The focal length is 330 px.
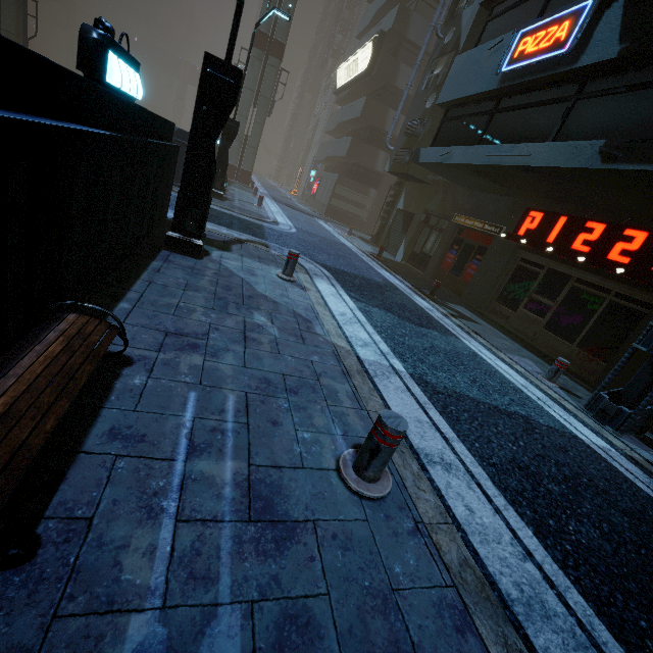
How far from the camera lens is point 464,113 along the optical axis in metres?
10.7

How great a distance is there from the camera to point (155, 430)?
91.4 inches

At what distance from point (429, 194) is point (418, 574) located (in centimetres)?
1709

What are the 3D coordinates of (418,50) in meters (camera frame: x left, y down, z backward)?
(-7.20, -21.52, -25.45)

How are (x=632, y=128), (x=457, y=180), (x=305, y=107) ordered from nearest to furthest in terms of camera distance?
1. (x=632, y=128)
2. (x=457, y=180)
3. (x=305, y=107)

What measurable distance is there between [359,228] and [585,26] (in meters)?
23.6

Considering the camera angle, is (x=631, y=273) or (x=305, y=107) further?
(x=305, y=107)

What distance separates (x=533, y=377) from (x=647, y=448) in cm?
205

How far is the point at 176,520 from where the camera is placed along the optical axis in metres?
1.83

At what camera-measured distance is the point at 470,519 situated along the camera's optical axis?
2.69 m

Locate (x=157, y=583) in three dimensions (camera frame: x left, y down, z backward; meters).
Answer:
(0.80, 1.22, -1.55)

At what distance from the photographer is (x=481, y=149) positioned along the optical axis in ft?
29.8

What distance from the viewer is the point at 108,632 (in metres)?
1.35

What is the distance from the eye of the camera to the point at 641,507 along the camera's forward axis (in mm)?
3836

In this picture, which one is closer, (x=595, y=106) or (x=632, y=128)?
(x=632, y=128)

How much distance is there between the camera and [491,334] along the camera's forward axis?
932 cm

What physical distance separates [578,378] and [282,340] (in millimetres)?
8112

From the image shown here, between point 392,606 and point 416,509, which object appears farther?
point 416,509

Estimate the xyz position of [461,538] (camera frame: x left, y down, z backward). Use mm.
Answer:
(-1032, 1616, -2492)

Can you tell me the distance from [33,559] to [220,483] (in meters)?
0.92

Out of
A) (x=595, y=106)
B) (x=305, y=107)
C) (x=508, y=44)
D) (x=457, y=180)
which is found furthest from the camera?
(x=305, y=107)

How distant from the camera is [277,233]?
38.1ft

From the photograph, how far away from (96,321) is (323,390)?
2.17 meters
